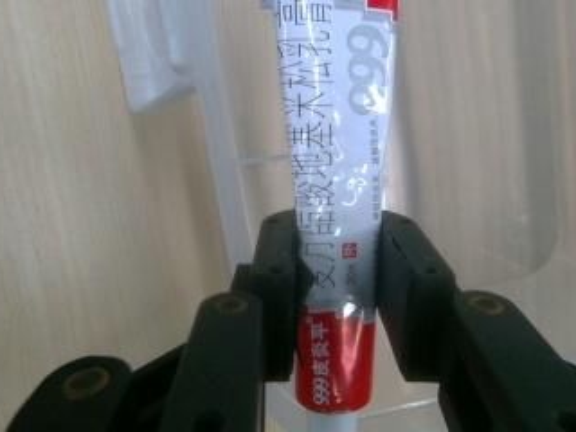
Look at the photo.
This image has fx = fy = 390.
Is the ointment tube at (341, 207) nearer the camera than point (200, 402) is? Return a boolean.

false

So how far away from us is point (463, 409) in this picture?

approx. 6.5cm

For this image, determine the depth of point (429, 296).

approx. 7.2cm

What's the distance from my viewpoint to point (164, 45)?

approx. 17.3cm

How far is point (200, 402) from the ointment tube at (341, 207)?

approx. 4.8cm

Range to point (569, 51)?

approx. 21.7cm

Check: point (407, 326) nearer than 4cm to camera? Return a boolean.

false

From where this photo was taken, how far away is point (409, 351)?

approx. 7.6cm

